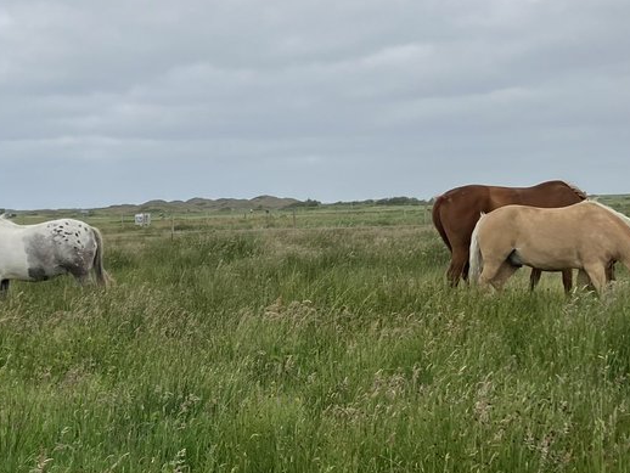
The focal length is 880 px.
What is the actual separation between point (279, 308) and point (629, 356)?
12.3 feet

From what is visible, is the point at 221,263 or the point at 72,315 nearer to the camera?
the point at 72,315

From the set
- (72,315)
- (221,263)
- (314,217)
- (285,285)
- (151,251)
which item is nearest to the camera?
(72,315)

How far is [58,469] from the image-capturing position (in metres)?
4.67

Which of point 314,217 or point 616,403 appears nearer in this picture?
point 616,403

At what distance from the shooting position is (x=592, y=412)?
519 cm

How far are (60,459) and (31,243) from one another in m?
9.91

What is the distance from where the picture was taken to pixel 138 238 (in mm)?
31913

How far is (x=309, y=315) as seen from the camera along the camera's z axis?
882 centimetres

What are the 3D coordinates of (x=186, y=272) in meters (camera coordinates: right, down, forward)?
(-2.44, 0.70, 16.49)

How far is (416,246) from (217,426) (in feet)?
59.8

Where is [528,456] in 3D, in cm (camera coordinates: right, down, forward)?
(108, 114, 469)

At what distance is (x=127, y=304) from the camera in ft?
33.0

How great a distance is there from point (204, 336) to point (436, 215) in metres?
7.79

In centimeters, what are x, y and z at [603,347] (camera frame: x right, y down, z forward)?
(214, 85, 699)

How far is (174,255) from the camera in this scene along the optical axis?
21.3m

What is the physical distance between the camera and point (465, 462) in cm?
459

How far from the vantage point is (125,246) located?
86.0 ft

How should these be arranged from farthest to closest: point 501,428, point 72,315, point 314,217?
point 314,217 > point 72,315 > point 501,428

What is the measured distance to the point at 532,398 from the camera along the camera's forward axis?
5.64m

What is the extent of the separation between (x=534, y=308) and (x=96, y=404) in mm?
4852

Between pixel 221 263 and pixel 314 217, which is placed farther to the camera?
pixel 314 217

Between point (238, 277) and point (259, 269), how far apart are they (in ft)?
4.70
